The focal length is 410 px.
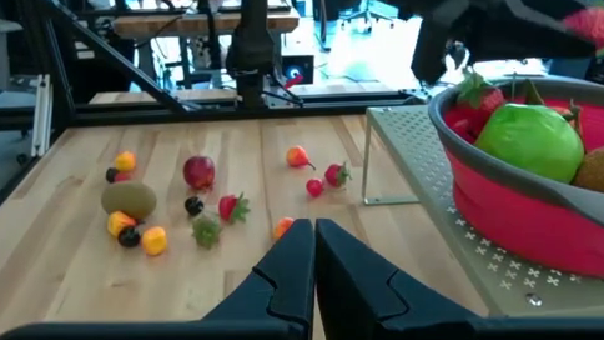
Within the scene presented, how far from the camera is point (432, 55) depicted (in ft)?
0.937

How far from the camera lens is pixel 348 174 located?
60.7cm

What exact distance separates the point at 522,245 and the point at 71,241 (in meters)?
0.480

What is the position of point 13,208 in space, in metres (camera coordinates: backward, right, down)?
(-0.540, -0.400, 0.053)

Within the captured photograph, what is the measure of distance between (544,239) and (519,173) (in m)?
0.056

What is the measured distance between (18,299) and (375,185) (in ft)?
1.522

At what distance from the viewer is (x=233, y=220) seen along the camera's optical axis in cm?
52.5

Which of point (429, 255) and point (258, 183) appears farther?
point (258, 183)

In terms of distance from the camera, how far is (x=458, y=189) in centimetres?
30.4

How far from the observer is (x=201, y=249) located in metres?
0.480

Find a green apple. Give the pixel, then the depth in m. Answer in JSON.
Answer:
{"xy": [529, 143], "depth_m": 0.278}

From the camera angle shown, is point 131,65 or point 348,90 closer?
point 131,65

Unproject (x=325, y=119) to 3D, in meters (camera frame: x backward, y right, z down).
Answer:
(-0.810, 0.045, -0.100)

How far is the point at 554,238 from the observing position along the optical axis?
0.791 feet

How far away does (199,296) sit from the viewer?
0.417 meters

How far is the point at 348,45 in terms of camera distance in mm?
3936

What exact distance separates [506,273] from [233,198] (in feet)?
1.122

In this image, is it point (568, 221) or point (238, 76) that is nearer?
point (568, 221)
